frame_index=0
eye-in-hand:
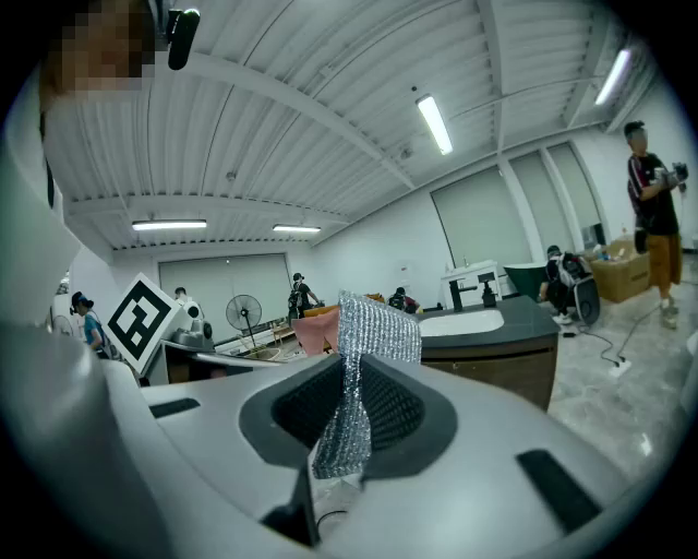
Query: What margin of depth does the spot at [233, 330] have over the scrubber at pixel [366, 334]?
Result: Roughly 11.2ft.
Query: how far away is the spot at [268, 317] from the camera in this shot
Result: Roughly 14.0ft.
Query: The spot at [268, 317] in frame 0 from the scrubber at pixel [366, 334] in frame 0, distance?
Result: Roughly 16.0ft.
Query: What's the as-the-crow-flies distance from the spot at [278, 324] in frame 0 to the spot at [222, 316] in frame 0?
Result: Roughly 4.9ft.
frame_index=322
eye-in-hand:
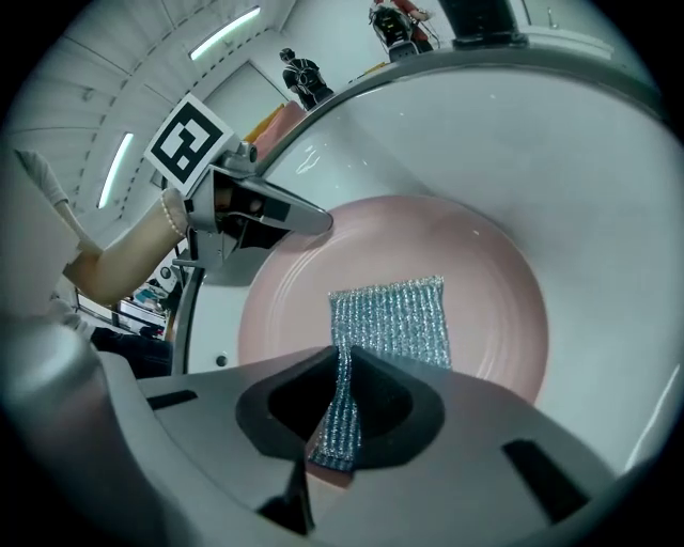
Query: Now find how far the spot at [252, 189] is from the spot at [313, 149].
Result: Roughly 0.5ft.
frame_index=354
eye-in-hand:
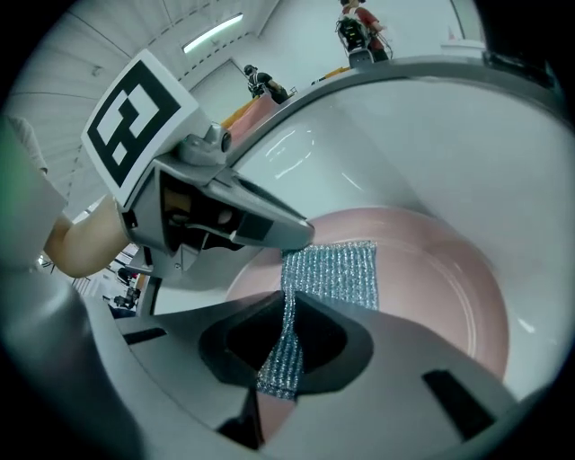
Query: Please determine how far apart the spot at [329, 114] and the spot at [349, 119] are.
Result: Roughly 0.1ft.
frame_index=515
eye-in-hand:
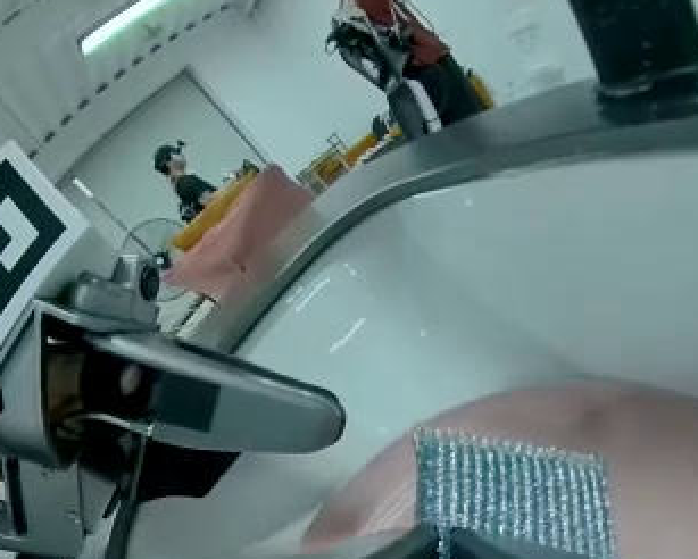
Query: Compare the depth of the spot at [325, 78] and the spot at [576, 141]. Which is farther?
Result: The spot at [325, 78].
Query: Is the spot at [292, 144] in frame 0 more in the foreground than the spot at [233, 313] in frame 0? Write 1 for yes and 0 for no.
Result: 1
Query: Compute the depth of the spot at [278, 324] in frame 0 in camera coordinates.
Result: Roughly 14.1ft.
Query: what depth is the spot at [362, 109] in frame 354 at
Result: Roughly 0.3ft.
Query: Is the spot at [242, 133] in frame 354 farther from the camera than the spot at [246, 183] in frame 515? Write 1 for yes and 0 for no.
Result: 0
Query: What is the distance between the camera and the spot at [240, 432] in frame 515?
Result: Roughly 0.5ft.
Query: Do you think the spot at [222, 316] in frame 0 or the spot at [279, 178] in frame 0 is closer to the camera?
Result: The spot at [279, 178] in frame 0.
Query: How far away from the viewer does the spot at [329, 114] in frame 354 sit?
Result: Roughly 0.4ft.
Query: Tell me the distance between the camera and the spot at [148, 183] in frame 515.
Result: Roughly 12.9ft.
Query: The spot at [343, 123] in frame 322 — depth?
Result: Roughly 0.6ft.
